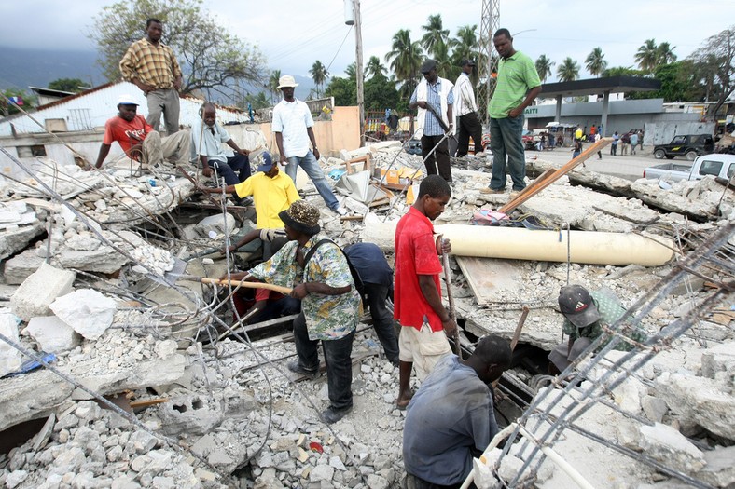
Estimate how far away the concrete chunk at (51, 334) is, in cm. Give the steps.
Edge pixels: (30, 319), (70, 350)
Actual span ≈ 33.6 cm
Span in pixels = √((70 − 30)² + (350 − 319)²) = 51 px
Focal length ≈ 430 px
Depth = focal length × actual span ÷ span in pixels = 430 × 33.6 ÷ 51 = 283.3 cm
